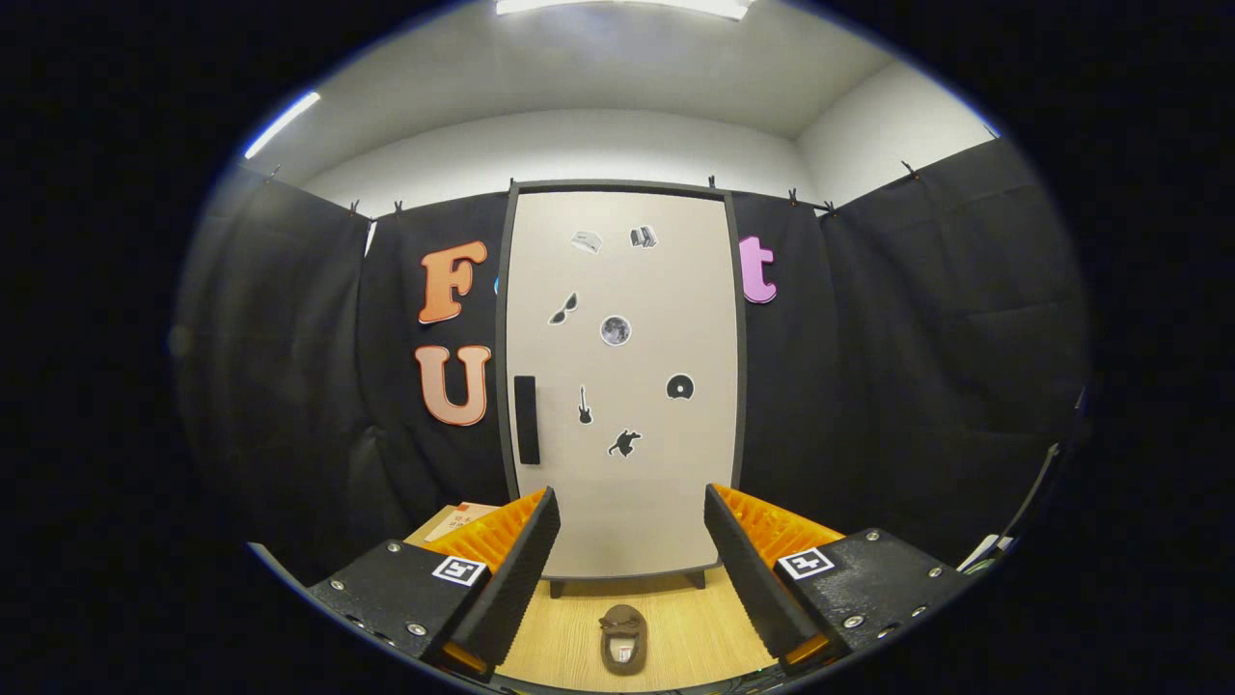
The shoe cabinet door has a depth from the camera of 18 inches.
Measured from the camera, the handle is 16 inches away.
Width-wise, the shoe cabinet door comes in at 15 inches.
